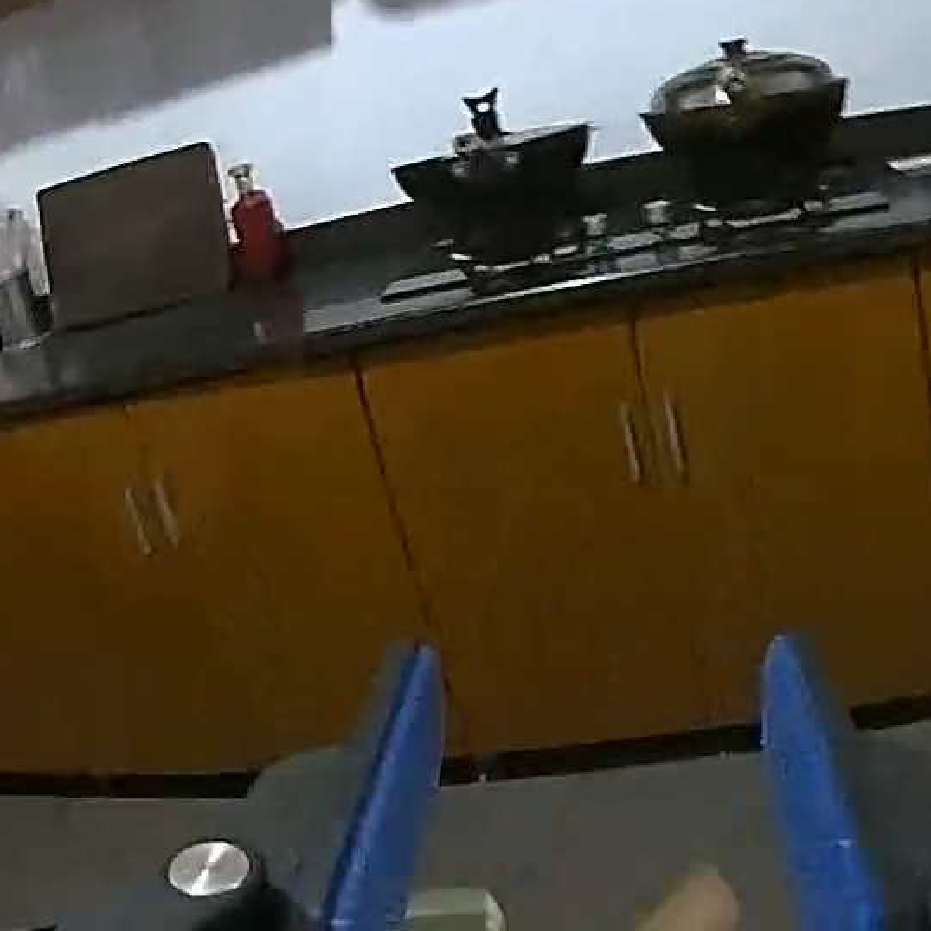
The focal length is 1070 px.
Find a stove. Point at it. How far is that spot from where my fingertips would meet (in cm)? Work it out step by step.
Where the fingertips would meet: at (614, 689), depth ≈ 12.9 cm
Stove: at (670, 234), depth ≈ 148.9 cm
Ahead = object depth - fingertip depth = 148.9 - 12.9 = 136.0 cm
Right of the fingertips ≈ 9.0 cm
Down from the fingertips ≈ -26.1 cm
Distance = √(ahead² + right² + down²) = √(136.0² + 9.0² + (-26.1)²) = 138.8 cm
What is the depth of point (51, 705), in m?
1.65
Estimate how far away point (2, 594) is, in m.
1.59
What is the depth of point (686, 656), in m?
1.52
